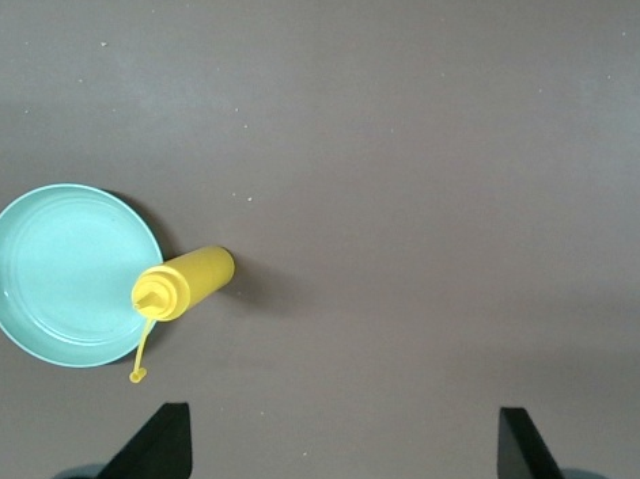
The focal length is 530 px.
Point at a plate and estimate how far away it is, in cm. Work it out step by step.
Position in the image: (68, 248)
Opposite edges: (44, 359), (89, 187)
Span in the image = √((89 - 44)² + (359 - 187)²) = 178 px
True span ≈ 19.5 cm
Depth = focal length × true span / span in the image = 530 × 19.5 / 178 = 58.1 cm
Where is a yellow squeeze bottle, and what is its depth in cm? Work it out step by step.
Position in the image: (177, 285)
Opposite edges: (137, 278), (178, 315)
Span in the image = √((178 - 137)² + (315 - 278)²) = 55 px
True span ≈ 4.6 cm
Depth = focal length × true span / span in the image = 530 × 4.6 / 55 = 44.3 cm
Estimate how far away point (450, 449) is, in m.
0.59
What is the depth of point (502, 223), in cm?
56.2
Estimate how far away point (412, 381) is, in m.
0.58
